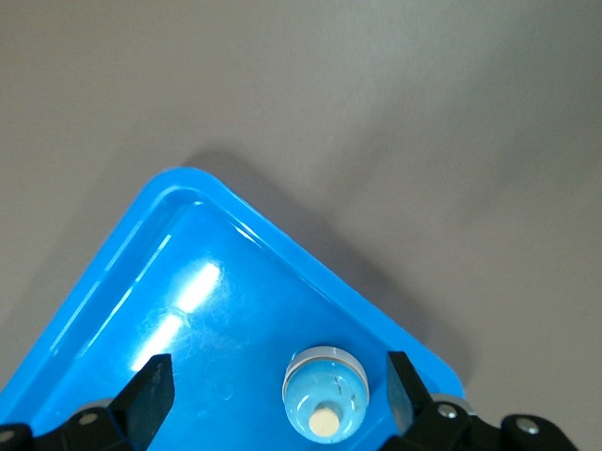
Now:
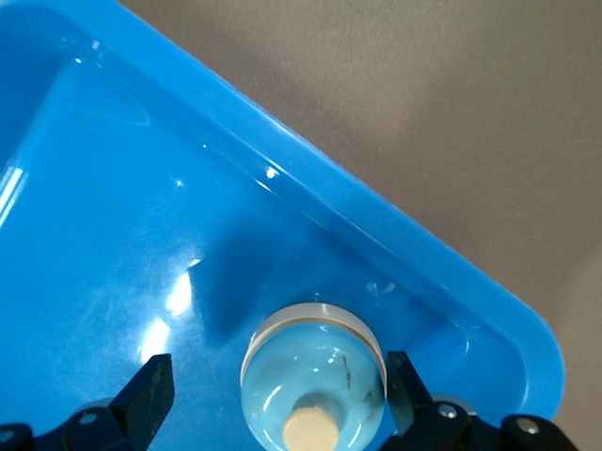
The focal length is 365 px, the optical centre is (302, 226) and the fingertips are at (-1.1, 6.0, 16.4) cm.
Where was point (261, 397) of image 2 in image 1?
[296, 401]
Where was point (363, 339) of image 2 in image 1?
[355, 371]
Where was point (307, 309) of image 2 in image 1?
[324, 351]
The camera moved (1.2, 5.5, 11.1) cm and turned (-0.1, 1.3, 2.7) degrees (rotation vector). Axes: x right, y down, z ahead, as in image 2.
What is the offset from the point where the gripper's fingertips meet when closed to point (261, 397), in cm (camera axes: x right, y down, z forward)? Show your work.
Same point in image 1: (296, 401)
Lens distortion: small
Corrected for the turn = (296, 401) rotated by (0.1, -1.3, -2.7) degrees = (296, 401)
Parallax in x = 296 - 261 = 35 px
Pixels from centre = 296 - 302 = -6 px
Depth = (focal length * move right - pixels from centre * move ahead) / parallax = (365 * 1.2 - (-6) * 11.1) / 35 = (438 - (-66.6)) / 35 = 504.6 / 35 = 14.4 cm
Right of the camera = (x - centre x) * depth / focal length = (261 - 302) * 14.4 / 365 = -1.6 cm
Down from the camera = (y - centre y) * depth / focal length = (397 - 226) * 14.4 / 365 = 6.7 cm
From the fingertips = (right, down, depth) - fingertips = (-1.6, 6.7, 14.4) - (-1.1, 6.0, 16.4) = (-0.5, 0.7, -2.0) cm
Would closing now pinch that exact spot? yes
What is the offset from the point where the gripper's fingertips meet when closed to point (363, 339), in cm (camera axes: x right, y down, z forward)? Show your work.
Same point in image 1: (355, 371)
Lens distortion: small
Corrected for the turn = (355, 371) rotated by (0.1, -1.3, -2.7) degrees = (353, 367)
Parallax in y = 367 - 339 = 28 px
Pixels from centre = 367 - 226 = 141 px
Depth = (focal length * move down - pixels from centre * move ahead) / parallax = (365 * 5.5 - 141 * 11.1) / 28 = (2007.5 - 1565.1) / 28 = 442.4 / 28 = 15.8 cm
Right of the camera = (x - centre x) * depth / focal length = (363 - 302) * 15.8 / 365 = 2.6 cm
Down from the camera = (y - centre y) * depth / focal length = (339 - 226) * 15.8 / 365 = 4.9 cm
From the fingertips = (right, down, depth) - fingertips = (2.6, 4.9, 15.8) - (-1.1, 6.0, 16.4) = (3.7, -1.1, -0.6) cm
Would closing now pinch that exact spot? maybe
